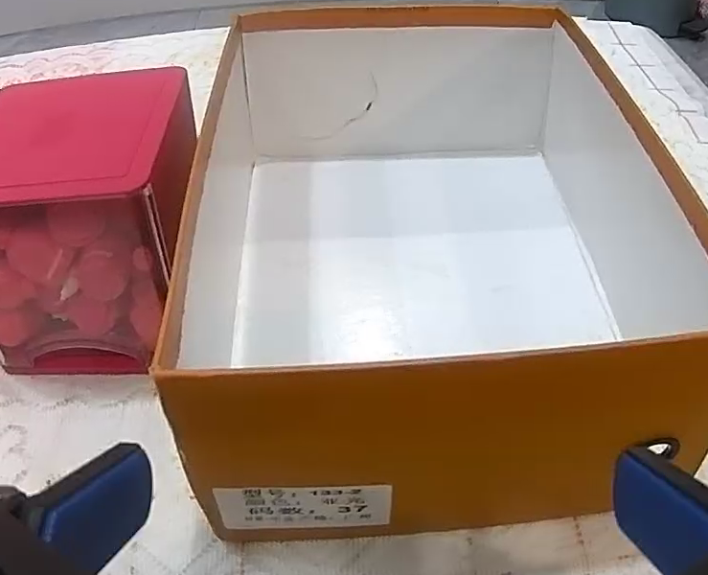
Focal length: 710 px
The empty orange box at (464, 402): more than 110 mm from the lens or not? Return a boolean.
true
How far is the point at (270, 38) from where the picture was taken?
42.4 cm
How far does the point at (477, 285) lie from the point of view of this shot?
38.9 cm
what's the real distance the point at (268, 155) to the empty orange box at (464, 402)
30.8 cm
